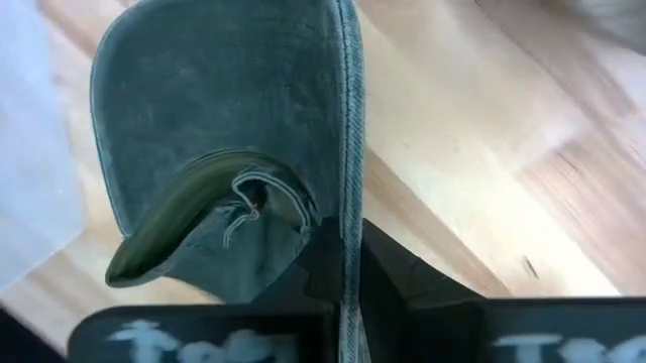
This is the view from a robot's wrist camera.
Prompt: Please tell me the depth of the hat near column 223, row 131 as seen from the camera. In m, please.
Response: 0.188

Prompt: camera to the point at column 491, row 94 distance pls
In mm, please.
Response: 159

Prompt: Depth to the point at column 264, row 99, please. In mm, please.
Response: 176

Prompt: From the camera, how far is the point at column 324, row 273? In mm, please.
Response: 69

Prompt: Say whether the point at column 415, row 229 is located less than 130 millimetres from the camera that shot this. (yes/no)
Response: no

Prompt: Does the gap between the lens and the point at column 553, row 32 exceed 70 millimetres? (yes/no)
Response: yes

